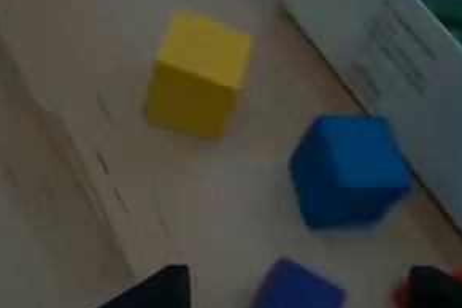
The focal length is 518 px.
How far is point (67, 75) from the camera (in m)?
0.192
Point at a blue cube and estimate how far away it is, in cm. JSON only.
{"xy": [348, 170], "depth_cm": 16.9}
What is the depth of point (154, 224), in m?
0.170
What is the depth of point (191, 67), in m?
0.171
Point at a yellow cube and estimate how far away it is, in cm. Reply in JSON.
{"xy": [199, 72], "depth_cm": 17.1}
